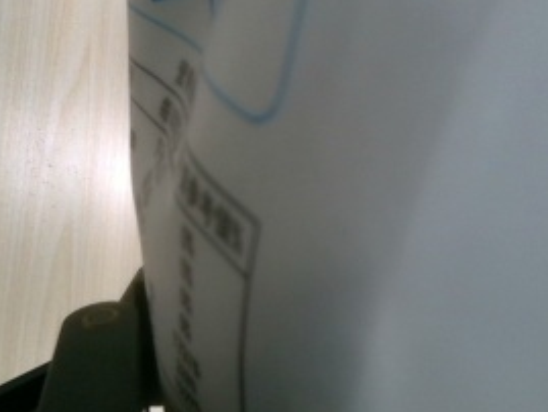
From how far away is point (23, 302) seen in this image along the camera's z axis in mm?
169

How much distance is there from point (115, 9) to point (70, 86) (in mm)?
61

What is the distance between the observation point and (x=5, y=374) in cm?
16.1

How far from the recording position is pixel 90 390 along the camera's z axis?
0.211ft

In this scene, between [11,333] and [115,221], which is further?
[115,221]

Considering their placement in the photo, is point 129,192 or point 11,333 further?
point 129,192

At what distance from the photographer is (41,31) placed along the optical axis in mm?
172

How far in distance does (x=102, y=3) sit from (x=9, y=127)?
0.093 m

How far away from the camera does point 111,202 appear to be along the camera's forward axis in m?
0.233

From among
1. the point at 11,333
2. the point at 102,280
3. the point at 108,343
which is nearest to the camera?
the point at 108,343

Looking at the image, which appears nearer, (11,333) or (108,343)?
(108,343)

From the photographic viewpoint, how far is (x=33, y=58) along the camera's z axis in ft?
0.553

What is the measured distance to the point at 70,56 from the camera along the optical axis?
19.2 cm

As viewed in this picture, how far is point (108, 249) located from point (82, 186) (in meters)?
0.042

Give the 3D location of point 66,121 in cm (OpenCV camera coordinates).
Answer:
(-9.1, -3.7, 19.1)

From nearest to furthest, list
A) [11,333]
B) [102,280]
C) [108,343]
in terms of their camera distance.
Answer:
[108,343], [11,333], [102,280]

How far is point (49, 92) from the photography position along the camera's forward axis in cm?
17.9

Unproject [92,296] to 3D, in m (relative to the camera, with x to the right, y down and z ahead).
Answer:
(-0.090, 0.045, 0.217)

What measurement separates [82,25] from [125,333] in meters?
0.172

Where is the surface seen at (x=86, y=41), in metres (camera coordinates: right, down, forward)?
(-0.087, -0.076, 0.204)

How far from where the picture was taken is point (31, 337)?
17.4cm

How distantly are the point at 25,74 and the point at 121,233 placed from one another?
10.4cm
